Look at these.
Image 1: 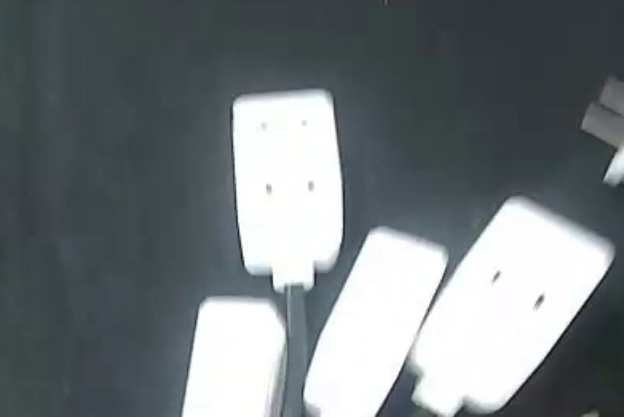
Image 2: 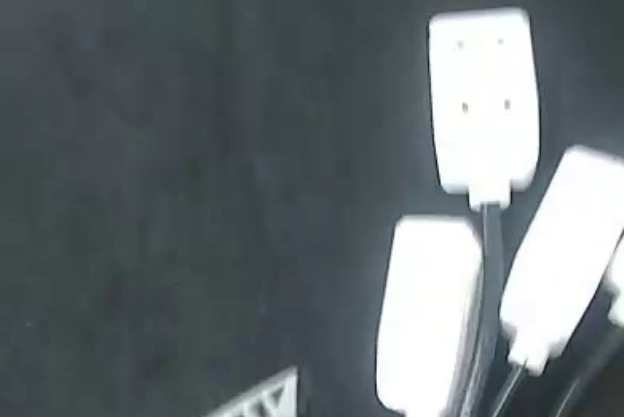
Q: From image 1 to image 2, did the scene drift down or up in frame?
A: Up
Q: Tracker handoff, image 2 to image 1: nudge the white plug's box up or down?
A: Down
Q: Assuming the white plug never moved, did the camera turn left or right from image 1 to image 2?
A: Left
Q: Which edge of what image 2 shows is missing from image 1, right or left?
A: Left
